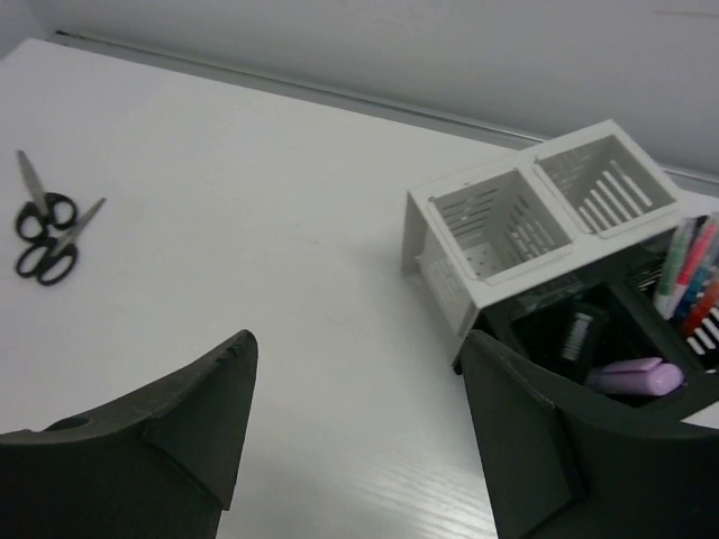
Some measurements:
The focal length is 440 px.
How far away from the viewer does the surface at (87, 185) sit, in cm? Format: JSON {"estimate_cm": 51.2}
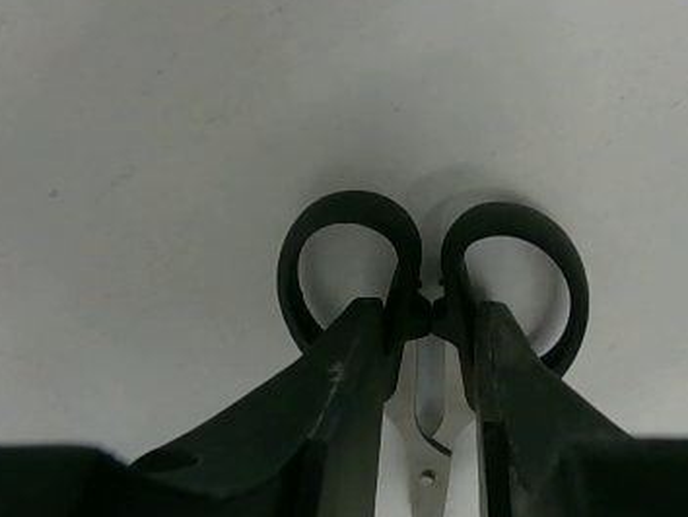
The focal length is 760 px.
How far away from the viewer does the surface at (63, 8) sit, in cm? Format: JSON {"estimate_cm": 13.0}
